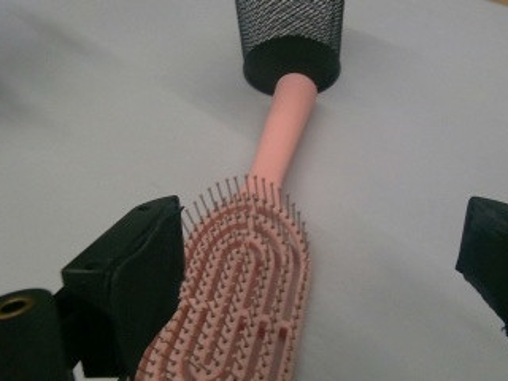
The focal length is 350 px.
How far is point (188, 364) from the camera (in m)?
0.157
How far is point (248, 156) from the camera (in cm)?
24.1
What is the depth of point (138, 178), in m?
0.230
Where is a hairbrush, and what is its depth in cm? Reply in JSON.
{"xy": [227, 338], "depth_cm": 16.4}
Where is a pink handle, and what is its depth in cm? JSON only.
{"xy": [296, 92], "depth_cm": 23.5}
